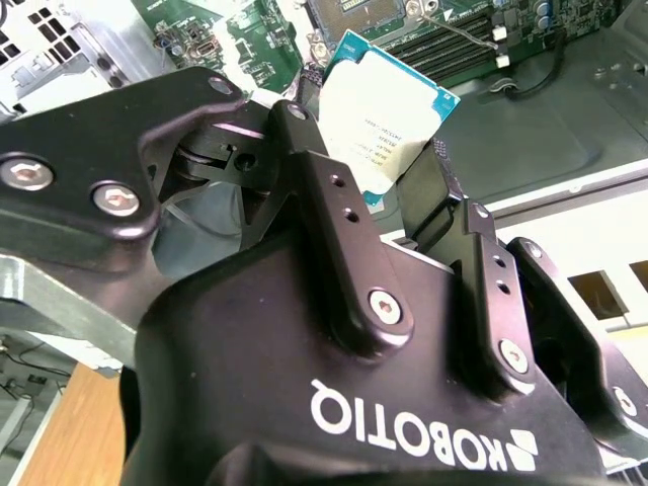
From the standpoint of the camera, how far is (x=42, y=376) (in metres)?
2.261

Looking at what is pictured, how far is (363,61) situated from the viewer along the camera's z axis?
0.426 ft

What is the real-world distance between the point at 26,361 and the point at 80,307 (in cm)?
273.0

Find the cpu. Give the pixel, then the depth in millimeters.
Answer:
(390, 96), 133 millimeters

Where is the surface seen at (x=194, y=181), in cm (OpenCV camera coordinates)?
(-3.3, -1.6, 10.4)

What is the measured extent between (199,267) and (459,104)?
0.753 feet

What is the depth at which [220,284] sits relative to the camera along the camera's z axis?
61 millimetres

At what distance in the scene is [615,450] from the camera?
0.242ft

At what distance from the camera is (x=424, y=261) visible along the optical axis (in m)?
0.088

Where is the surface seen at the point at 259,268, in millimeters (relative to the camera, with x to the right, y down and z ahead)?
(-10, 4, 67)

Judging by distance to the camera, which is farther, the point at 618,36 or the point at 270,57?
the point at 270,57

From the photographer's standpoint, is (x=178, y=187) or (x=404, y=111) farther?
(x=404, y=111)

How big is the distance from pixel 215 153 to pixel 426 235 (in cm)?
6.4

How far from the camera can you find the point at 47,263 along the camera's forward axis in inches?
2.39

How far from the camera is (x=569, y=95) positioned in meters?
0.256

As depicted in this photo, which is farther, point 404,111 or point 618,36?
point 618,36

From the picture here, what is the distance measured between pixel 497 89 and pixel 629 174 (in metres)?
0.130

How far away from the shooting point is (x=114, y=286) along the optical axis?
6.4 cm
